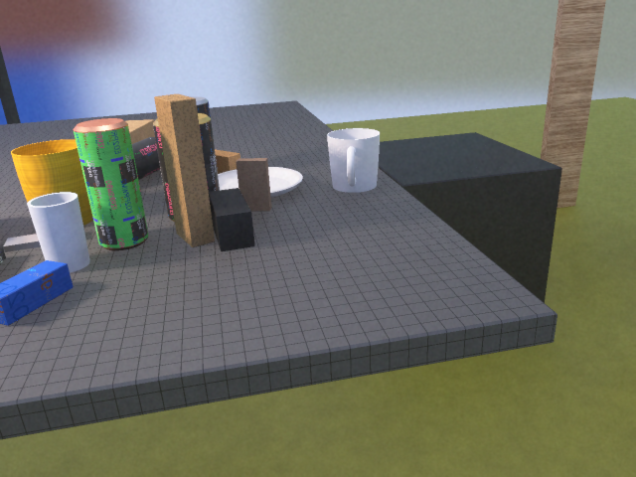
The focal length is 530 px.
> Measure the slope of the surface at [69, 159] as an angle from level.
89 degrees
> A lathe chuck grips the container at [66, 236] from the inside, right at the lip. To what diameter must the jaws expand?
1.6 in
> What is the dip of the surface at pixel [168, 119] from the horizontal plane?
89 degrees
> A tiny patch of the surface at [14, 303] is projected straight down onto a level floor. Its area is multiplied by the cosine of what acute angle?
90 degrees
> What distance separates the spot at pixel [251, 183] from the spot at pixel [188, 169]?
4.9 in
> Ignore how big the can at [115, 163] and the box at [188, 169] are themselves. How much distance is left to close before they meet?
1.2 in
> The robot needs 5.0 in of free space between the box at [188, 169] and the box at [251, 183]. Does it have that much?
Nope
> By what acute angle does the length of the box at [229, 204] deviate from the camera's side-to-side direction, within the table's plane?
73 degrees
